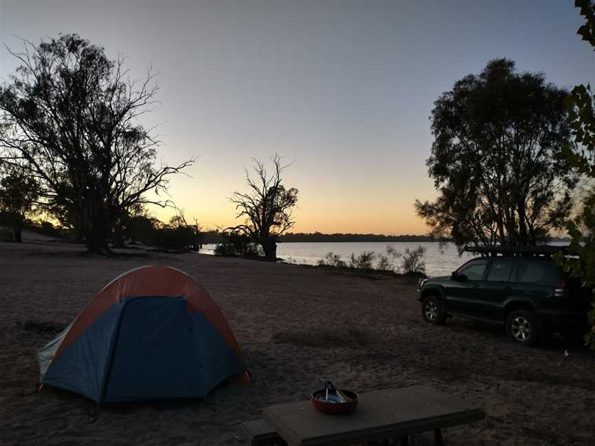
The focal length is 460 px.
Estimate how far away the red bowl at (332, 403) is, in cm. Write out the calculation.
Endpoints: (311, 402), (358, 402)
Actual span: about 37.6 cm
Span in pixels = 358 - 311 = 47 px
Distance from the camera = focal length * actual span / span in pixels = 460 * 37.6 / 47 = 368.0 cm
